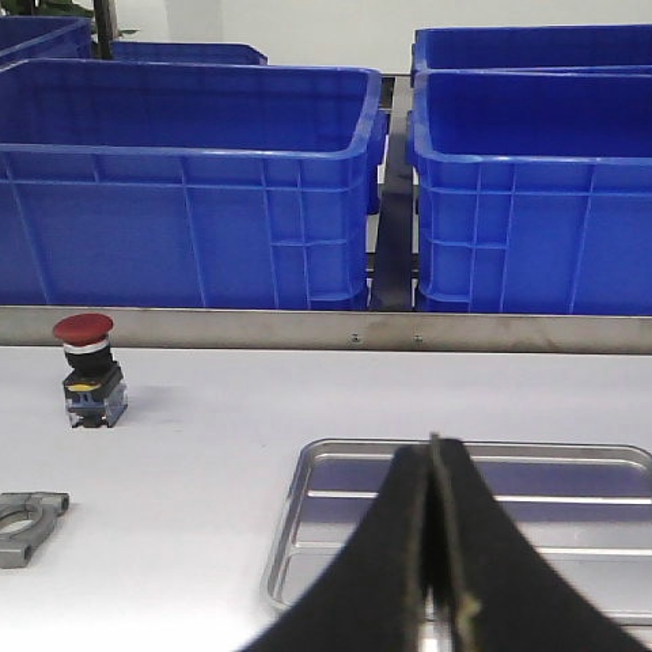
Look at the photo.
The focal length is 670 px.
With respect to the fingertips, the tray at column 599, row 510 shows up on the right side of the frame.
Toward the tray at column 599, row 510, the clamp at column 10, row 549 needs a camera-frame move of 326 millimetres right, 5 millimetres up and 51 millimetres forward.
